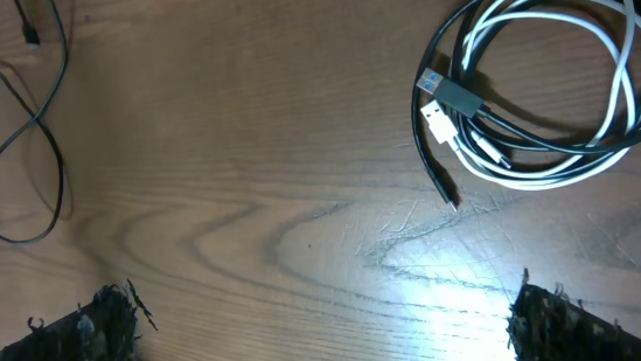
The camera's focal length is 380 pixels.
depth check: the spot at (229,271) vs the spot at (549,56), which is farther Answer: the spot at (229,271)
I need to know which is nearer the camera, the spot at (558,96) or the spot at (213,7). Answer: the spot at (558,96)
How much distance lies between the spot at (564,271) and the spot at (558,96), point to point in cm? Answer: 10.5 cm
How far would I have to move to get from the spot at (229,271) to the spot at (555,231) in a straight line in cm? Answer: 26.5 cm
Along the viewing direction, how far away is the spot at (564,271) in cm? Answer: 23.0 cm
Give the depth of the spot at (57,111) relative to the camera. Report lengths in cm. Answer: 43.6 cm
From where this photo was taken, how far away is the spot at (555,231) in cm? Answer: 22.9 cm
